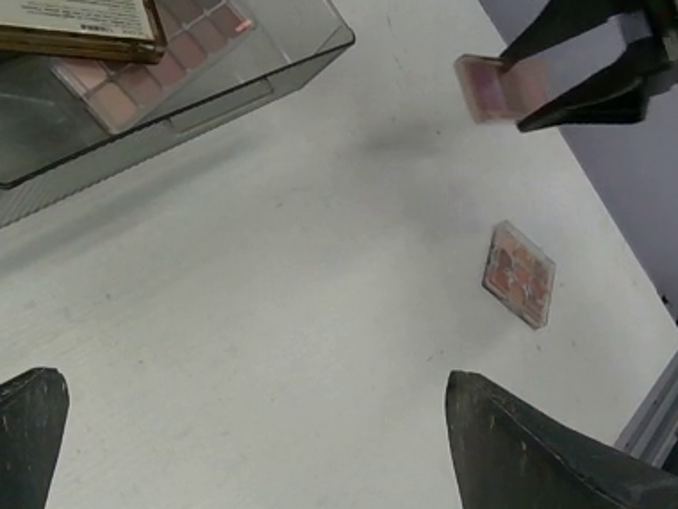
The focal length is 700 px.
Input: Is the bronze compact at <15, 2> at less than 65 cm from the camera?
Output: yes
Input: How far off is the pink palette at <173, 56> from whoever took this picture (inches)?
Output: 14.6 in
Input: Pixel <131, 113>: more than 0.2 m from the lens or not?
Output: yes
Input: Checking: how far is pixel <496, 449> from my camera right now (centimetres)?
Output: 11.6 cm
